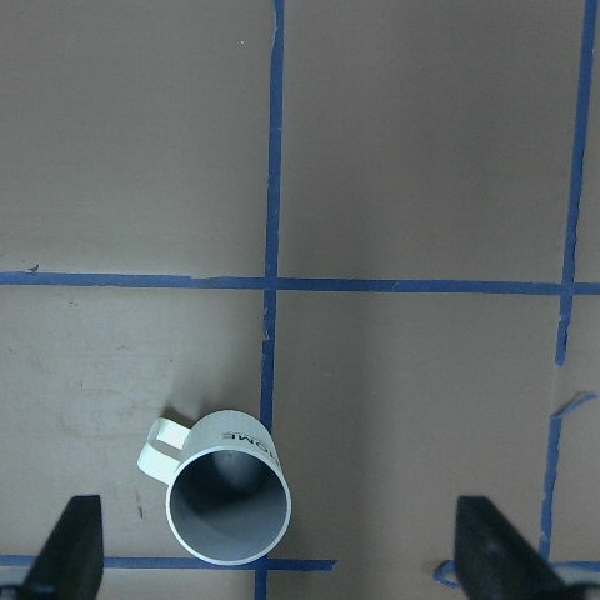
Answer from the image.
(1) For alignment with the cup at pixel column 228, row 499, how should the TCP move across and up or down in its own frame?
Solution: Move 14 mm to the left and 135 mm down.
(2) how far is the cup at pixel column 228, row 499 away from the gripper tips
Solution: I'd put it at 327 mm.
